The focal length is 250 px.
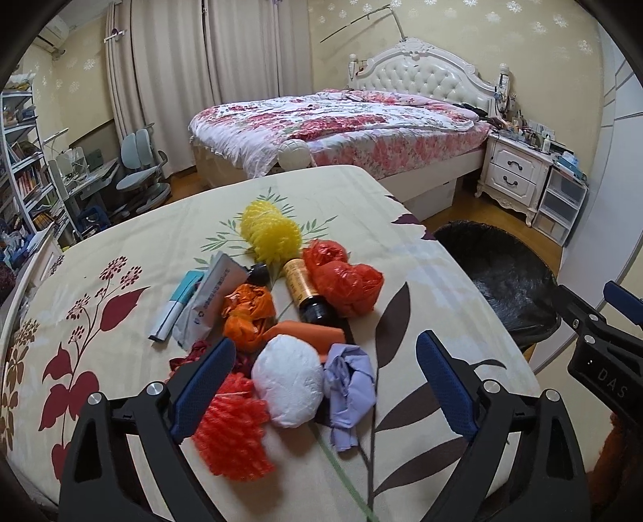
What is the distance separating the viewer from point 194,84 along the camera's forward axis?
6.061 ft

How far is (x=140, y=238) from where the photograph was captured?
33.0 cm

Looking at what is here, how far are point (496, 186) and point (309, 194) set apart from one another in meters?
1.817

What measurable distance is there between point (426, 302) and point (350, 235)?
12.0cm

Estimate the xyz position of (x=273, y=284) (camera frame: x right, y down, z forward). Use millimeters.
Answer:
(-48, 14, 236)

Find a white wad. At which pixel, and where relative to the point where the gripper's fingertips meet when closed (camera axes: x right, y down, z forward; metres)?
[287,382], offset (-0.020, 0.030, 0.000)

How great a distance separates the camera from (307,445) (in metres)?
0.131

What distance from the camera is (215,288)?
0.182 m

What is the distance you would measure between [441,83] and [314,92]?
72.07 inches

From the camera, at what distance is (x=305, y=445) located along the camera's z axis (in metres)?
0.131

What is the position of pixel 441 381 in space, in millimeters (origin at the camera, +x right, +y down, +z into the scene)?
(47, 44, 83)

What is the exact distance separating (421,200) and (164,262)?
51.94 inches

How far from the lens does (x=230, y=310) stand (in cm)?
17.9

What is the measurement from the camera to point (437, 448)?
0.398ft

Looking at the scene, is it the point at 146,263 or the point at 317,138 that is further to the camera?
the point at 317,138

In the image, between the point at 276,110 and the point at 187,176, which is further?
the point at 187,176

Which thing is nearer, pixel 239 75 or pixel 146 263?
pixel 146 263

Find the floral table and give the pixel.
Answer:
(402, 474)

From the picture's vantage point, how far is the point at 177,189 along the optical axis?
2153 millimetres
